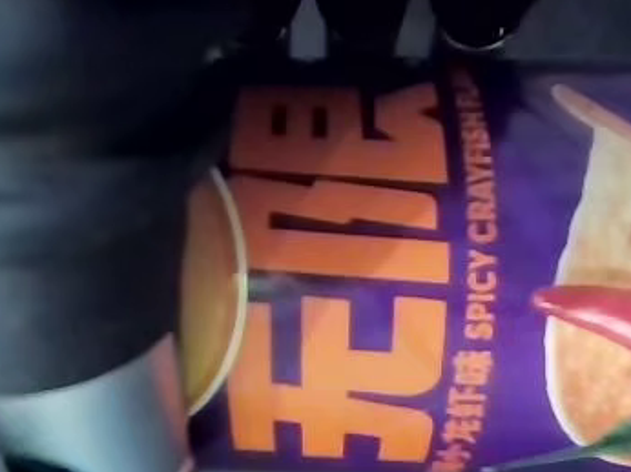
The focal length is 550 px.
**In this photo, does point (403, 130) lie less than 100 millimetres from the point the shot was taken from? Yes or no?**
Yes.

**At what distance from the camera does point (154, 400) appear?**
The distance from the camera to point (154, 400) comes out to 66 millimetres.

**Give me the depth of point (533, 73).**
Point (533, 73) lies at roughly 92 millimetres from the camera.

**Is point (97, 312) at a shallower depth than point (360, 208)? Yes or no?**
Yes.

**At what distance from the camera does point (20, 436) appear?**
From the viewpoint of this photo, point (20, 436) is 63 millimetres away.

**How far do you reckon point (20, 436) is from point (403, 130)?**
From point (20, 436) to point (403, 130) it is 66 millimetres.

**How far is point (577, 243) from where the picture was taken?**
The depth at point (577, 243) is 82 millimetres.

